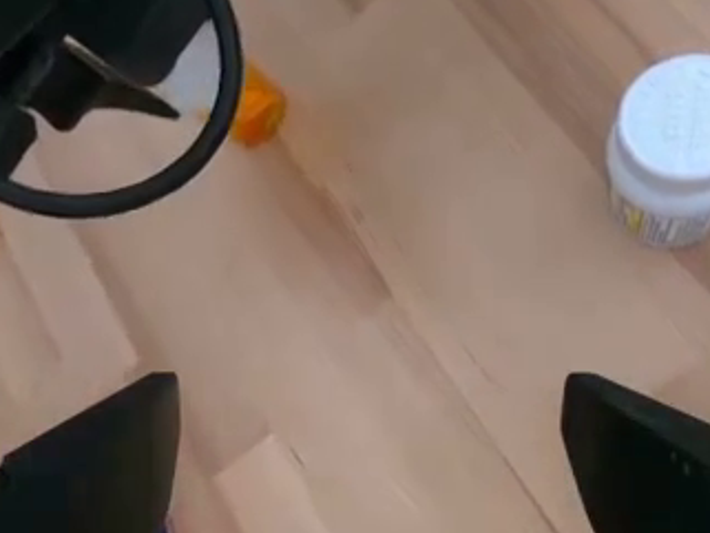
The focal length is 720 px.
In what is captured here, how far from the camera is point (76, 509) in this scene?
0.222ft

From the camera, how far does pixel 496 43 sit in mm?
366

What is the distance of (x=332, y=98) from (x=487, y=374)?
167mm

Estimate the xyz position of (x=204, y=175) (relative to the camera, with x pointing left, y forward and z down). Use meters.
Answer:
(0.087, 0.409, -0.052)

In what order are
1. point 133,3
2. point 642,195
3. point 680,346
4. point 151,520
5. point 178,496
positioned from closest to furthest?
1. point 151,520
2. point 133,3
3. point 642,195
4. point 680,346
5. point 178,496

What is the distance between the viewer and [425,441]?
344 millimetres

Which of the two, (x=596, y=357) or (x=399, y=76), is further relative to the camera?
(x=399, y=76)

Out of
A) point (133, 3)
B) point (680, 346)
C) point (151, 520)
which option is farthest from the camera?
point (680, 346)

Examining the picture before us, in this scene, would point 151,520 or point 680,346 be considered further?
point 680,346

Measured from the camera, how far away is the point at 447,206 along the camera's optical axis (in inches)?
14.16

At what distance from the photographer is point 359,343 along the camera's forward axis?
0.362 metres

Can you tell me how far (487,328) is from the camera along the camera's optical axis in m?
0.344

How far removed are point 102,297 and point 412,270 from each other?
0.615 feet

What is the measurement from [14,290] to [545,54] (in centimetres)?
34.0

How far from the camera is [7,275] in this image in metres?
0.445

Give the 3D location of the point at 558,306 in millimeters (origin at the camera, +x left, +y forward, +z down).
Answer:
(-93, 335, 18)

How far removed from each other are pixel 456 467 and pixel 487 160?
0.486 feet

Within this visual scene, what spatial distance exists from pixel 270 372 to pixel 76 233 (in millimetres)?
159

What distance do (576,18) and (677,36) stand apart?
47 mm

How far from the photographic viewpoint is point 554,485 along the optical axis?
32.2 centimetres

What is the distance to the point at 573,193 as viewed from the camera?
34.2 cm

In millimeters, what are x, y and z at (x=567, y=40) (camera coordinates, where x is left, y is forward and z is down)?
(-102, 355, -109)

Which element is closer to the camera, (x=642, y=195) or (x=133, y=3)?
(x=133, y=3)
